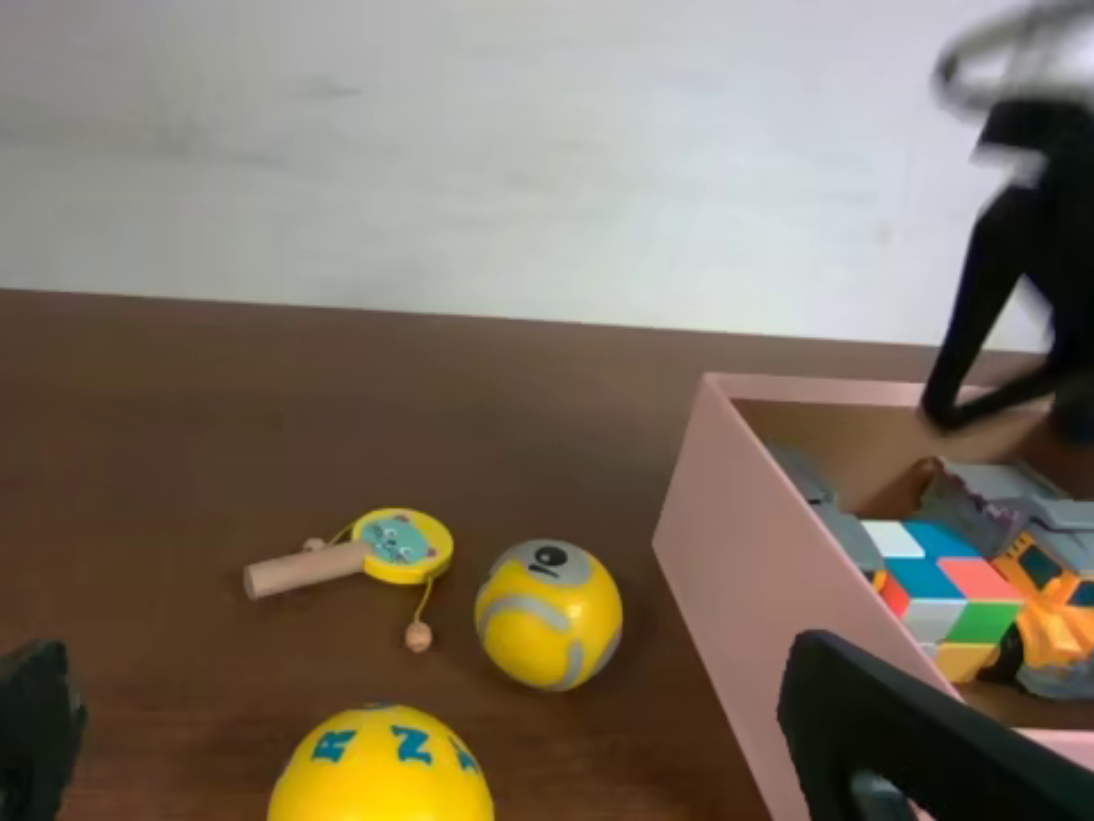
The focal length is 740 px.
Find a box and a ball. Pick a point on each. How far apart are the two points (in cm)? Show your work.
Box: pixel (766, 582), depth ≈ 27.2 cm
Ball: pixel (550, 605), depth ≈ 27.4 cm
Offset in the image plane ≈ 8.0 cm
Depth offset = 27.4 − 27.2 = 0.2 cm
Total distance = √(offset in the image plane² + depth offset²) = √(8.0² + 0.2²) = 8.0 cm
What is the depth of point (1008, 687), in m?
0.32
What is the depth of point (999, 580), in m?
0.30
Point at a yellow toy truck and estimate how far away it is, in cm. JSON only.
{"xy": [1081, 648], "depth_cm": 28.2}
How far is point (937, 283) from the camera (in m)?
0.63
